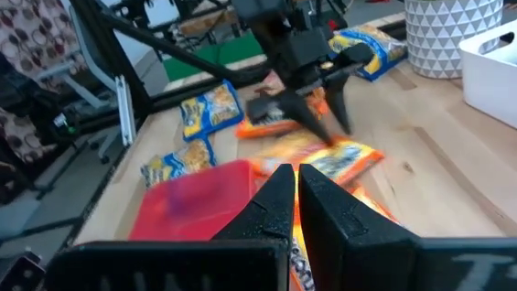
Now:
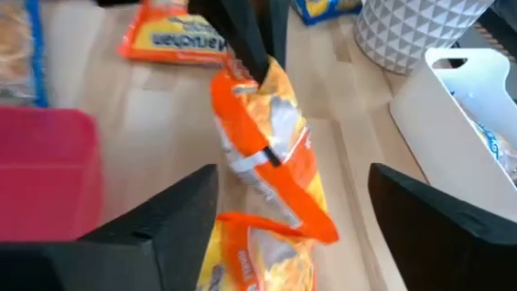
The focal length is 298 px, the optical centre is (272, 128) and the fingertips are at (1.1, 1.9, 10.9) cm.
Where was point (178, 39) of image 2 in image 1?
[265, 120]
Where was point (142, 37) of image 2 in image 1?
[247, 125]
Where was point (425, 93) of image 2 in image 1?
[478, 70]
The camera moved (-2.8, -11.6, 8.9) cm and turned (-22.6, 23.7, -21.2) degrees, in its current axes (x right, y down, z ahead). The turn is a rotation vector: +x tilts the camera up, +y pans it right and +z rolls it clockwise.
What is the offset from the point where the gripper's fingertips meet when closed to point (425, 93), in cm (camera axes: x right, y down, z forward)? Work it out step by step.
In image 1: (478, 70)
Lens distortion: small
Without the rotation = (478, 70) rotated by (22.6, -23.7, 21.2) degrees = (369, 13)
Shift in y = 13 − 93 = -80 px
Pixels from centre = 13 − 128 = -115 px
Depth = (focal length × move down − pixels from centre × move ahead) ÷ shift = (298 × (-11.6) − (-115) × 8.9) ÷ (-80) = (-3456.8 − (-1023.5)) ÷ (-80) = -2433.3 ÷ (-80) = 30.4 cm
Right of the camera = (x − centre x) × depth ÷ focal length = (425 − 272) × 30.4 ÷ 298 = 15.6 cm
Down from the camera = (y − centre y) × depth ÷ focal length = (93 − 128) × 30.4 ÷ 298 = -3.6 cm
From the fingertips = (right, down, depth) − fingertips = (15.6, -3.6, 30.4) − (1.1, 1.9, 10.9) = (14.5, -5.5, 19.5) cm
Would closing now pinch that exact spot? no
